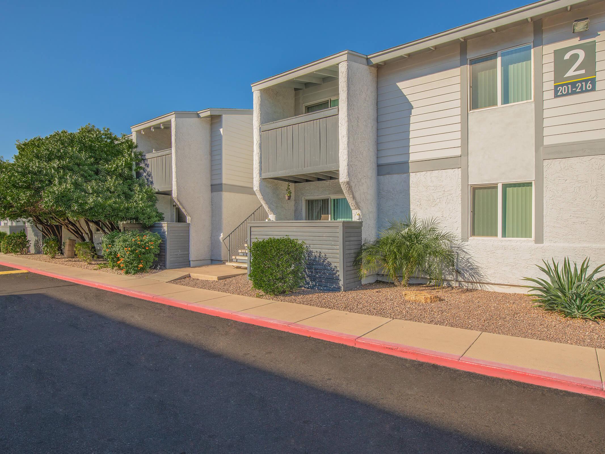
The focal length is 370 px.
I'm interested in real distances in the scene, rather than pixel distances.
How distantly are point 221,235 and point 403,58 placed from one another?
29.7 ft

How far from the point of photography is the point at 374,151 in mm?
11163

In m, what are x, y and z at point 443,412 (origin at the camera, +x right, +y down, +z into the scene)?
(1.44, 1.91, 3.88)

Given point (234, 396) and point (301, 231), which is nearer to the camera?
point (234, 396)

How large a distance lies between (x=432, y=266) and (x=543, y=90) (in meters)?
4.87

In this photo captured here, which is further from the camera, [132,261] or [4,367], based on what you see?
[132,261]

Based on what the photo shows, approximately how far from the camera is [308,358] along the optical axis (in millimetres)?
5424

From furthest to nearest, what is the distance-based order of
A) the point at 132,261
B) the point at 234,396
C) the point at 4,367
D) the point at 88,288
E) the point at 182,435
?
1. the point at 132,261
2. the point at 88,288
3. the point at 4,367
4. the point at 234,396
5. the point at 182,435

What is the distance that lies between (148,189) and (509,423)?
14.5 meters

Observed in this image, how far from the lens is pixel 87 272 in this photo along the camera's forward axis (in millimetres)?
13816

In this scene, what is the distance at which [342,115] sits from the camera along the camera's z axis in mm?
10166

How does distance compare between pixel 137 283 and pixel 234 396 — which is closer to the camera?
pixel 234 396

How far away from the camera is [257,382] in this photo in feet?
14.9

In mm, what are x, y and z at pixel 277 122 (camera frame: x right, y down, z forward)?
(-784, -3282, 11676)

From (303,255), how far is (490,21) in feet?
23.9

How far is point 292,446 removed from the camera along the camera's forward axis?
325cm

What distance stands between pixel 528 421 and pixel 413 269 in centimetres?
619

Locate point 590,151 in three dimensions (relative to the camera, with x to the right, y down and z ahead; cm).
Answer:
(629, -164, 835)

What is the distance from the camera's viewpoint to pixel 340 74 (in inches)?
405

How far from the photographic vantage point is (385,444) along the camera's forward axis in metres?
3.29

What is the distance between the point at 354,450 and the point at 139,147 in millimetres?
16607

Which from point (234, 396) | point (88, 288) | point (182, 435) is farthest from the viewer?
point (88, 288)

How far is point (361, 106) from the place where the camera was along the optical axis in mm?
10592
